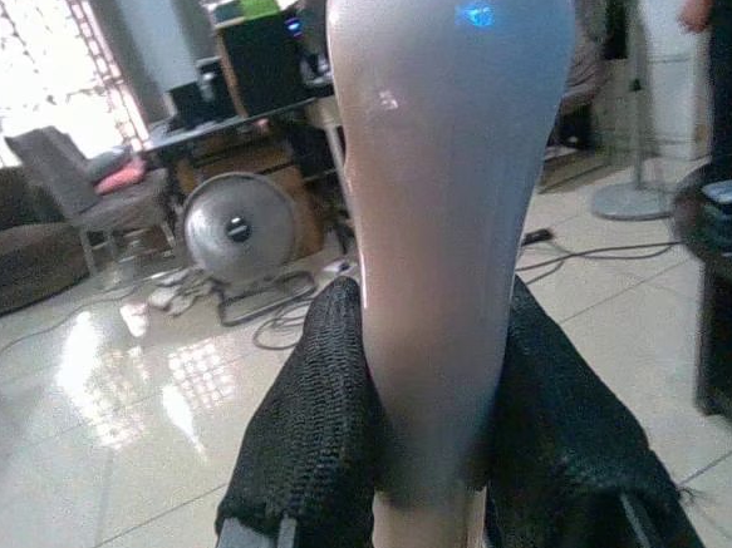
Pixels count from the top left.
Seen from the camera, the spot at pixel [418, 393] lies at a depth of 2.6 in.
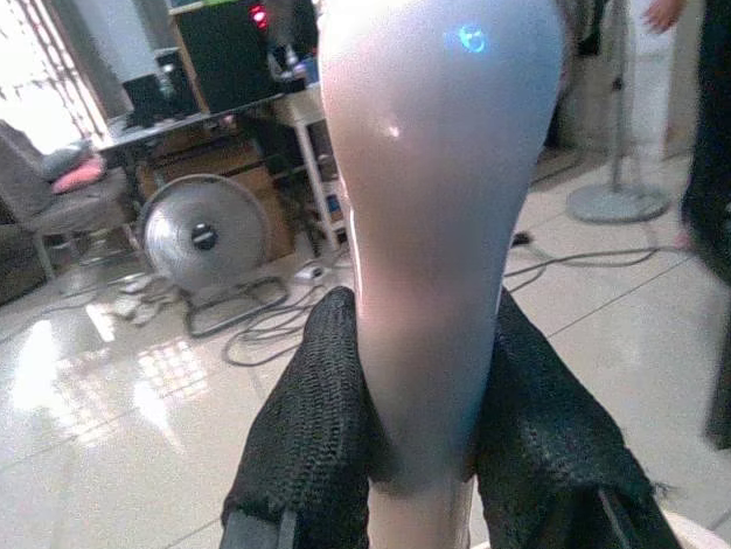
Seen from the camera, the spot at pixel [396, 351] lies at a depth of 2.5 in.
